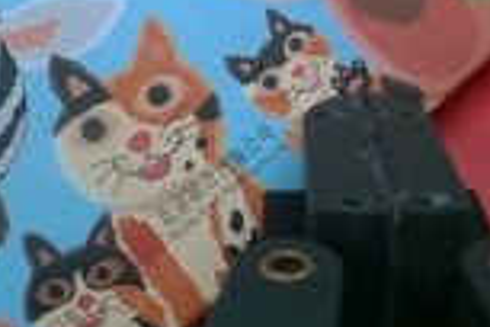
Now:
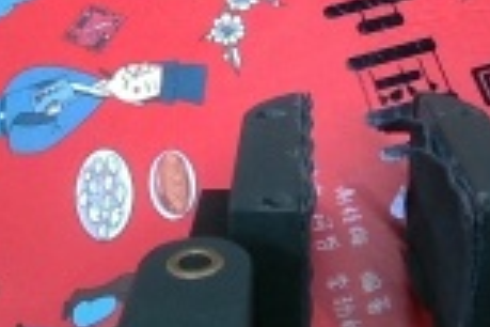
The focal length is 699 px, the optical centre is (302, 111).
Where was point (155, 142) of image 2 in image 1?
hidden
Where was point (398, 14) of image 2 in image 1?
out of view
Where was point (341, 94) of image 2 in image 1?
out of view
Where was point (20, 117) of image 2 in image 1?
out of view
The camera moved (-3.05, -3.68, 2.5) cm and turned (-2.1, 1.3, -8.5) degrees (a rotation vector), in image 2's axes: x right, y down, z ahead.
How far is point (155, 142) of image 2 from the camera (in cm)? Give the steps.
Match in image 1: hidden, so can't triangulate
Depth by eye ≈ 12.5 cm
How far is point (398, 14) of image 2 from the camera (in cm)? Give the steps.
Match in image 1: out of view, so can't triangulate
Depth by eye ≈ 13.3 cm
